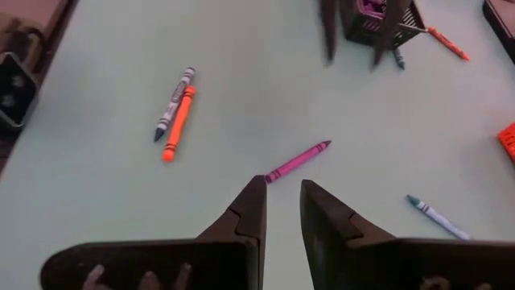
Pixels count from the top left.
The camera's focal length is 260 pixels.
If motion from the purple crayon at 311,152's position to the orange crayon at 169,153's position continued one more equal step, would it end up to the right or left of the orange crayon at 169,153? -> Left
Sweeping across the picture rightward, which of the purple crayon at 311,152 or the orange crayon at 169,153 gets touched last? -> The purple crayon
